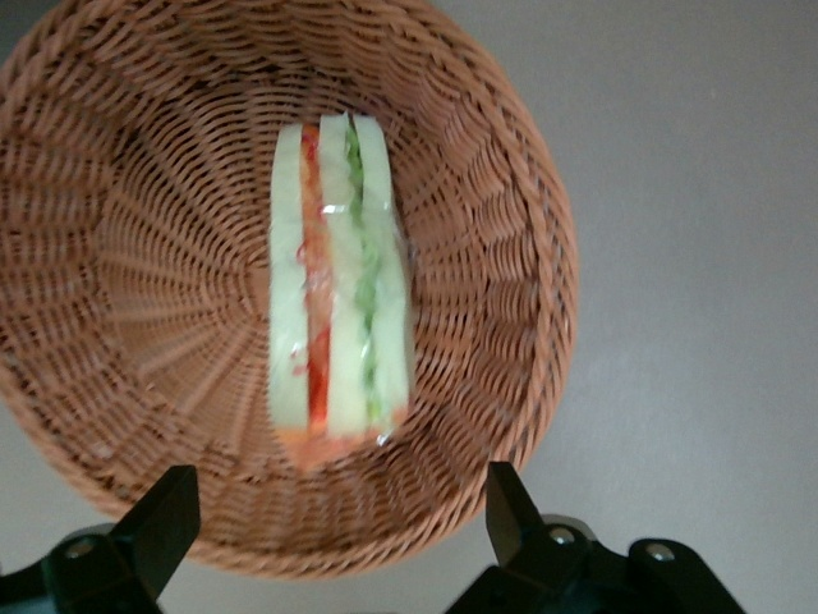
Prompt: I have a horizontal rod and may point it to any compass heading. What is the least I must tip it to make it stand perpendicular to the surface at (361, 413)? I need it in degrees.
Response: ~70°

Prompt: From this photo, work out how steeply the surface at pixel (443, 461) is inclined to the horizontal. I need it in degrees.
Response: ~55°

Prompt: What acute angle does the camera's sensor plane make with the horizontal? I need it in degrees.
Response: ~12°

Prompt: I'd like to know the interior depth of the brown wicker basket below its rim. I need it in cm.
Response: ~4 cm

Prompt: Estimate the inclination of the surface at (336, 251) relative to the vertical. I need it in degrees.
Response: ~59°

